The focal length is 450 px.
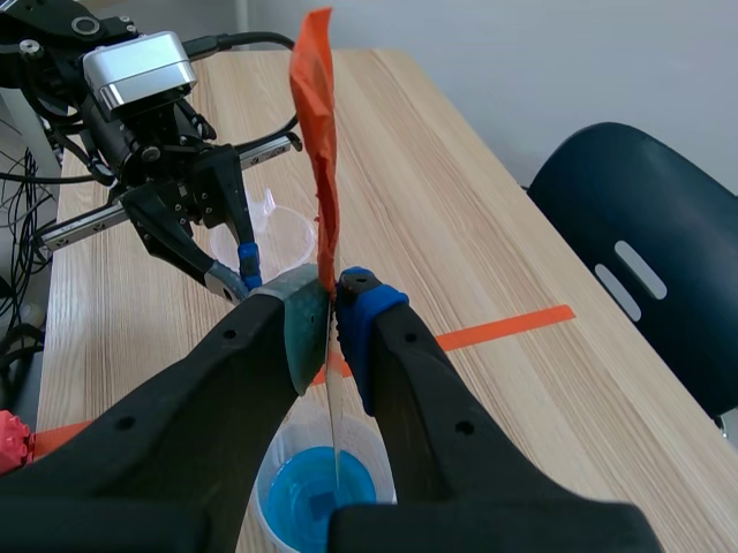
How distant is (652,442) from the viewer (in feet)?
1.41

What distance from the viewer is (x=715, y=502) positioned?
40.0 cm

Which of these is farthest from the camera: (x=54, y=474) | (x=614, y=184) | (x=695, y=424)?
(x=614, y=184)

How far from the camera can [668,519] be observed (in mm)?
386

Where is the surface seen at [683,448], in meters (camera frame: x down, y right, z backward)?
(0.169, 0.296, -0.429)

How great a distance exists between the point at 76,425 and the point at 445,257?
16.06 inches

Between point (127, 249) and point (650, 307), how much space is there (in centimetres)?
71.6

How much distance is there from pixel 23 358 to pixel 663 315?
91.6 cm

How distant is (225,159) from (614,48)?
3.122ft

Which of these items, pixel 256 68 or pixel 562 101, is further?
pixel 562 101

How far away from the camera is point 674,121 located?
0.93m

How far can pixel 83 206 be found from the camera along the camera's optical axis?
0.53m

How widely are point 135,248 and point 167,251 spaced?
28.1cm

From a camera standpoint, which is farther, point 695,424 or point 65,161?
point 65,161

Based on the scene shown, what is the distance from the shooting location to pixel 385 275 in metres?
0.52

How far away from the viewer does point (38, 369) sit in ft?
2.05

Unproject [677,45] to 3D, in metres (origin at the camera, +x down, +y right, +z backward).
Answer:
(-0.442, 0.581, -0.859)

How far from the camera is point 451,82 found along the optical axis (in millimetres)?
1139

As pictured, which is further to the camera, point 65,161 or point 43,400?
point 65,161

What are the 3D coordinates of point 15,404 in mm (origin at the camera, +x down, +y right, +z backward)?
(172, -473, -583)

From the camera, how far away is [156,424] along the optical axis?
2.49 inches

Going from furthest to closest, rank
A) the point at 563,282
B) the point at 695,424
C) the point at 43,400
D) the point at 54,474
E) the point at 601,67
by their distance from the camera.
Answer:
the point at 601,67 → the point at 563,282 → the point at 695,424 → the point at 43,400 → the point at 54,474

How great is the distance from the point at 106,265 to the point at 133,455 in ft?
1.63
